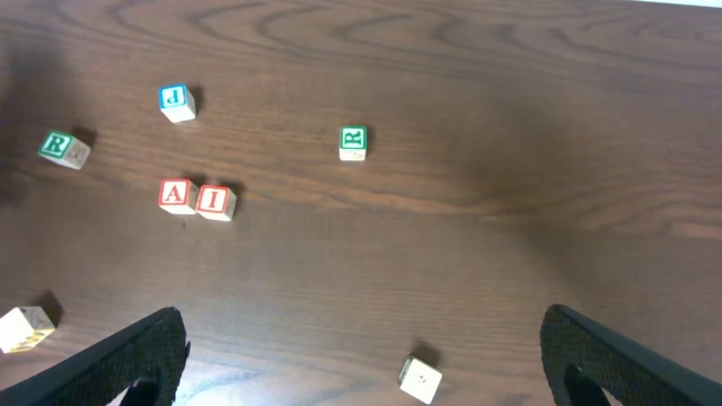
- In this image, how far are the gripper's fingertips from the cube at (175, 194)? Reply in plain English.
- Straight-line range from the fingertips to the cube at (175, 194): 35.5 cm.
